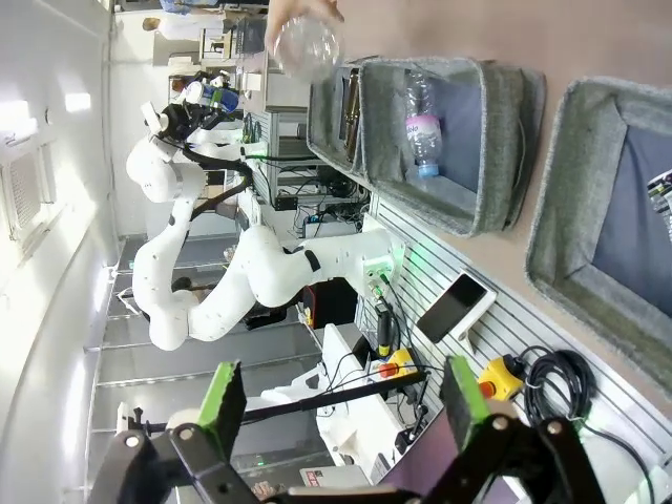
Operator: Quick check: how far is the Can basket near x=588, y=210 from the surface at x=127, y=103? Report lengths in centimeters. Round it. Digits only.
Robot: 558
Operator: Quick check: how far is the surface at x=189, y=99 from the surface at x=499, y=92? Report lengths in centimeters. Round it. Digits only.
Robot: 65
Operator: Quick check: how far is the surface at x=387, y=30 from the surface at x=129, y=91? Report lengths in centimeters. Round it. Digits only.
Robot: 511
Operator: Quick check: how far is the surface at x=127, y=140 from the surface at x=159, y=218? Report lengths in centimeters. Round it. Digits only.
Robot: 124
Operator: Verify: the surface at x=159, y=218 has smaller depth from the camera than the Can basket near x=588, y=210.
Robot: Nope
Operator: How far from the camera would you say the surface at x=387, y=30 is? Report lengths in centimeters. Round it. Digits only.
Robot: 68
